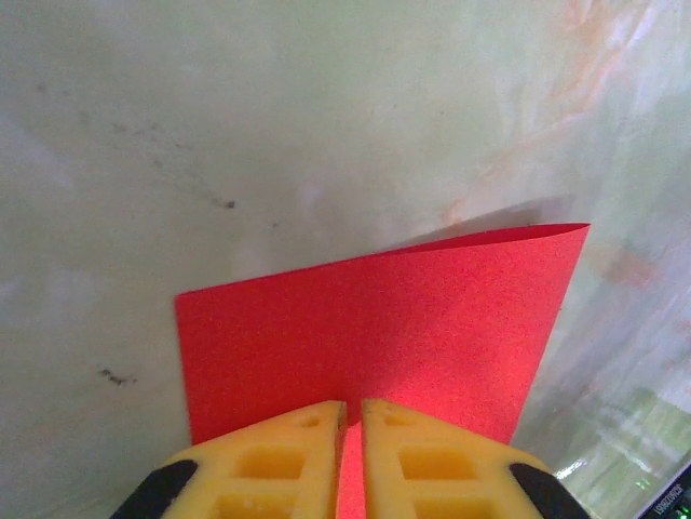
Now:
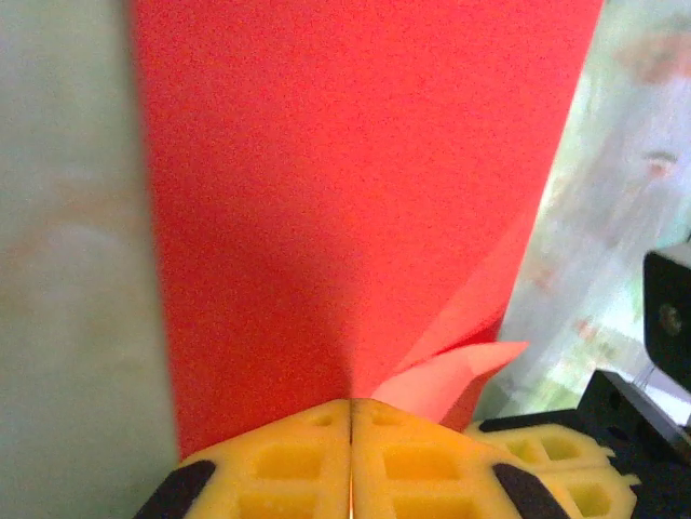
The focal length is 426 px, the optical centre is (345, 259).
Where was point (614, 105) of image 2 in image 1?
[603, 281]
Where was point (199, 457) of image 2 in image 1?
on the gripper
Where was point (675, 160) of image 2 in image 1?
out of view
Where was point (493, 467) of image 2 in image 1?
on the gripper
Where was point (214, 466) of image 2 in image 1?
on the gripper
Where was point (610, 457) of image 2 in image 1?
out of view
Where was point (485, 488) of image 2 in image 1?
on the gripper
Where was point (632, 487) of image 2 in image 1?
out of view
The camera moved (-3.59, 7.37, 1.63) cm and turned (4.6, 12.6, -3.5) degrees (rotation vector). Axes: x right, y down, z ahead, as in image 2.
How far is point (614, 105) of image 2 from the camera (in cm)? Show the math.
Match in image 1: (603, 281)
Lens distortion: small
Without the rotation = (603, 281) rotated by (-4.6, -12.6, 3.5) degrees = (487, 323)
Disparity in y = 323 − 105 = 218 px
Pixels from centre = 323 − 259 = 64 px
Depth = (focal length × move down − pixels from centre × move ahead) ÷ disparity = (426 × 7.37 − 64 × 1.63) ÷ 218 = (3139.62 − 104.32) ÷ 218 = 3035.3 ÷ 218 = 13.9 cm
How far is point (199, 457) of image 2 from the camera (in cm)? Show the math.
Match in image 1: it moves with the camera, so can't triangulate
Estimated depth ≈ 6.6 cm
